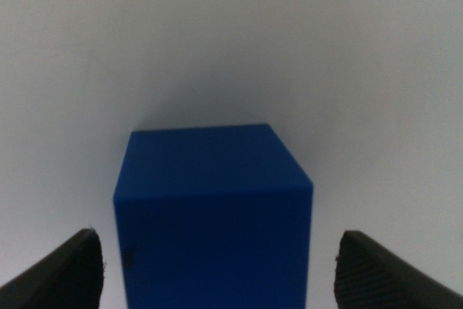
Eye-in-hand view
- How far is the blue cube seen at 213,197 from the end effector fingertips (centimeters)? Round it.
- roughly 3 cm
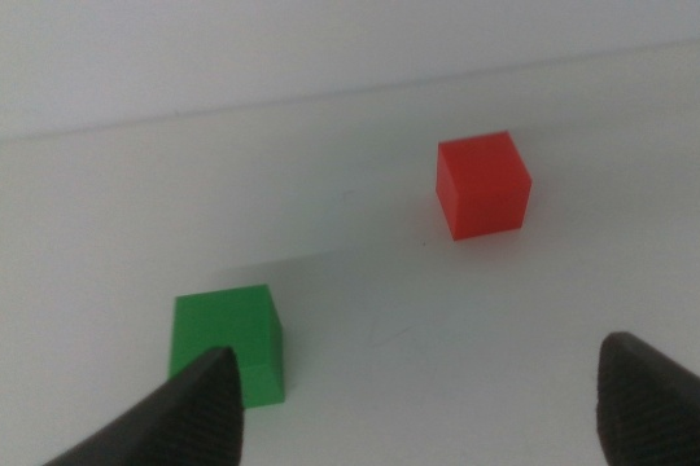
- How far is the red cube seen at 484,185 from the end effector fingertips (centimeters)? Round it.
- roughly 28 cm
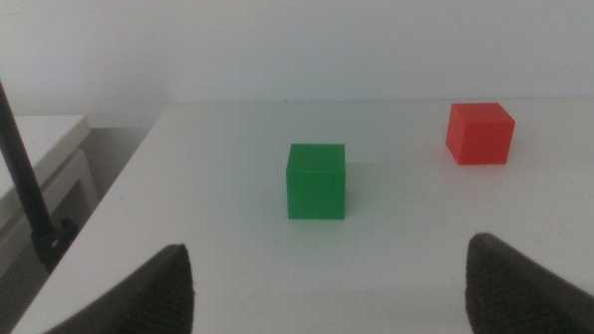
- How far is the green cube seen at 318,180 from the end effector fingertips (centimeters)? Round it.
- roughly 27 cm
